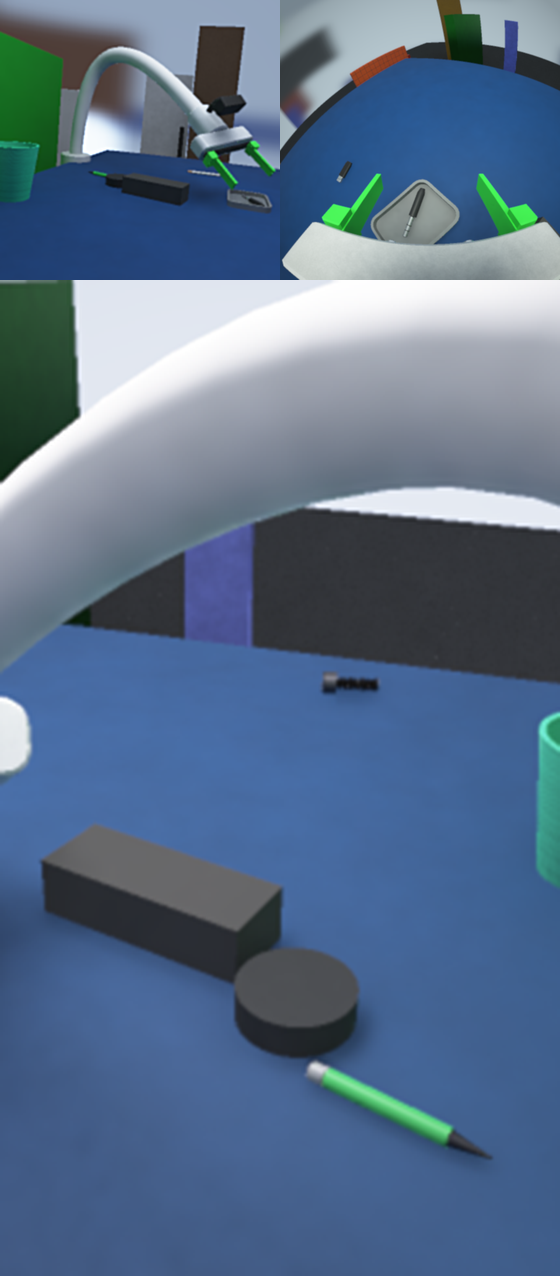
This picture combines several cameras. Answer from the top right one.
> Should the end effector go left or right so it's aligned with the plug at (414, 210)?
left
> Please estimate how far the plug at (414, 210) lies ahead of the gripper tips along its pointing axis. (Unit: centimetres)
1.3
